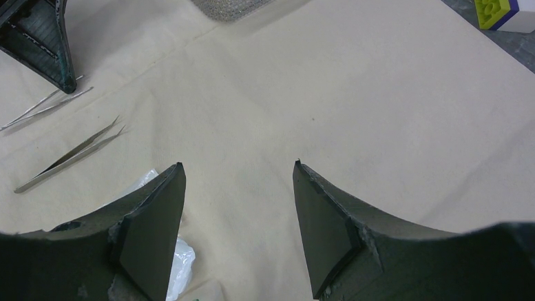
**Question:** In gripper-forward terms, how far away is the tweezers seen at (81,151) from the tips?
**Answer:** about 9.5 centimetres

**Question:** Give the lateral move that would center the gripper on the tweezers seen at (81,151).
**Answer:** left: 15.9 centimetres

